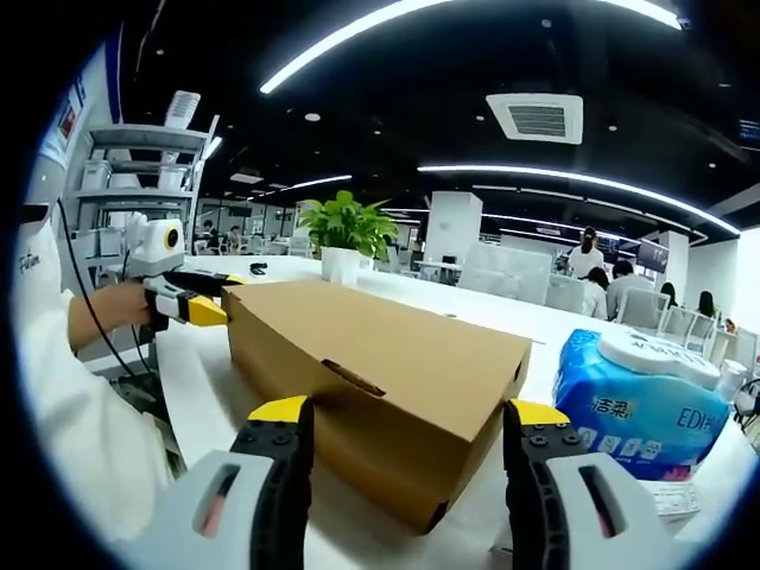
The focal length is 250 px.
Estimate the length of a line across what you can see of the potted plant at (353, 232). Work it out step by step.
Real span: about 28.2 cm
Edge pixels: (319, 248), (389, 216)
Span in the image = sqrt((389 - 319)^2 + (248 - 216)^2) = 77 px
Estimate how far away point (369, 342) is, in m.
0.148
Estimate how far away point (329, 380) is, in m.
0.112
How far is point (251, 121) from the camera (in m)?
2.614
